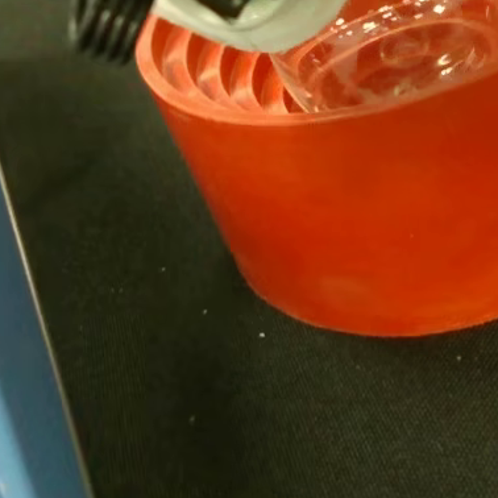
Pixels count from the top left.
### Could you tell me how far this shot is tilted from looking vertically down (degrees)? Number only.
51

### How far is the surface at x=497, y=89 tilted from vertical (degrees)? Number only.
1

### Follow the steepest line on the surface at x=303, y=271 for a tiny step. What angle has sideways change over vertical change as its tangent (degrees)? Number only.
0

